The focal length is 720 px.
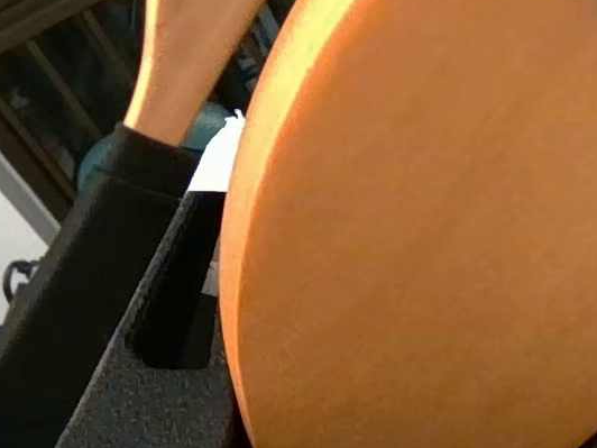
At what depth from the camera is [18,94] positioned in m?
1.454

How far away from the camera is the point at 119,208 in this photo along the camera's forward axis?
0.259 m

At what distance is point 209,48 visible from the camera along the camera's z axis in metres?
0.250

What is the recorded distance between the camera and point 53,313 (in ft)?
0.867

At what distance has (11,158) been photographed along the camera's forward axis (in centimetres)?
152.2

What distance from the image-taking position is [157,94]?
0.828ft

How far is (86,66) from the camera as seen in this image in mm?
1448
